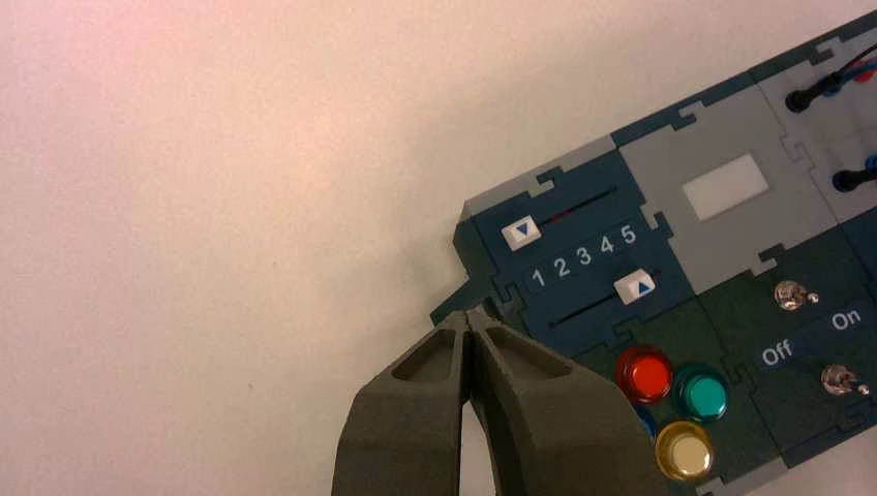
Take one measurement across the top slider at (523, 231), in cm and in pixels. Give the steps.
Physical size ≈ 1.9 cm
Edges: (505, 241), (537, 225)
Size in pixels = √((537 - 505)² + (241 - 225)²) = 36 px
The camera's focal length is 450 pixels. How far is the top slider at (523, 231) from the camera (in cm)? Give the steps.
Depth = focal length · physical size / size in pixels = 450 · 1.9 / 36 = 23.8 cm
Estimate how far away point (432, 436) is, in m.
0.071
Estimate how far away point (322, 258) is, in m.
0.349
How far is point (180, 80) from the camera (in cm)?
36.7
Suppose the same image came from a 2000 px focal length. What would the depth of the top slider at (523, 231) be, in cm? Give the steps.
Depth = focal length · physical size / size in pixels = 2000 · 1.9 / 36 = 105.6 cm
